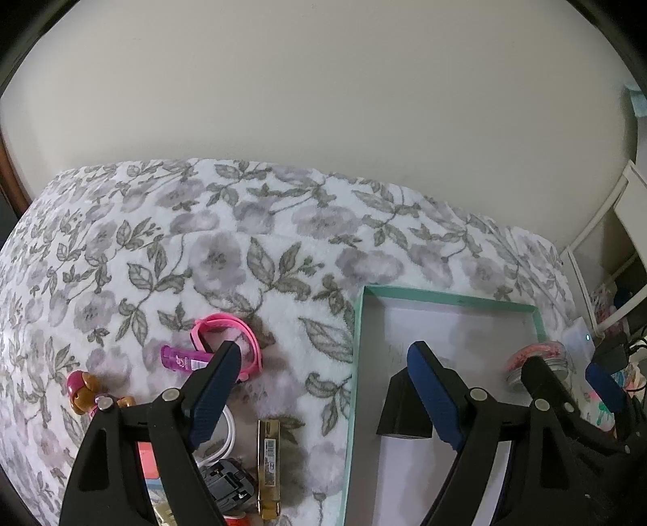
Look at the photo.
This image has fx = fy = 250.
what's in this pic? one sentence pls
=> Two black gripper arms with dark blue pads reach over a grey floral cloth with an assortment of small items on the left and a green-rimmed white tray holding a black block on the right.
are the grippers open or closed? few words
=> Both look open
Please tell me the depth of the black block at column 398, row 404 as seen from the camera. In centimeters, please. Just the number.
=> 14.6
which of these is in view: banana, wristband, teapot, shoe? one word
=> Wristband
